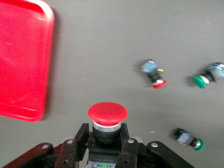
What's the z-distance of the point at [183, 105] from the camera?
402 millimeters from the camera.
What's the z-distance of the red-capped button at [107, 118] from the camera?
127 millimeters from the camera.
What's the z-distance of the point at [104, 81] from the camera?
390 millimeters from the camera.
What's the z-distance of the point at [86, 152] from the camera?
433 millimeters from the camera.
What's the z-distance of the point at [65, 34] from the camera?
356 millimeters from the camera.
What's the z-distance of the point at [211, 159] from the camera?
451 millimeters from the camera.
